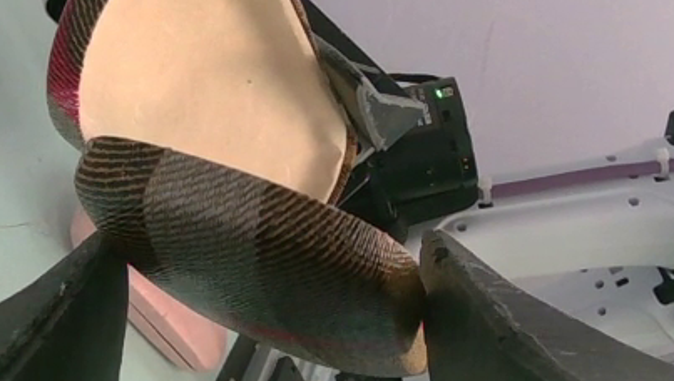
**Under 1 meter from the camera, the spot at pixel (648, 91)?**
Yes

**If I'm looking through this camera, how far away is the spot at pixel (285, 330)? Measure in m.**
0.127 meters or so.

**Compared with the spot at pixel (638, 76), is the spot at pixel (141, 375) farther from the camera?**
No

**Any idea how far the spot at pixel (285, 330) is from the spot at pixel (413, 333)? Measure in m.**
They're about 0.024 meters apart.

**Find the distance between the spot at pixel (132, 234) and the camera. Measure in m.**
About 0.121 meters from the camera.

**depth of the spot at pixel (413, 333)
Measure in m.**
Somewhere near 0.133 meters.

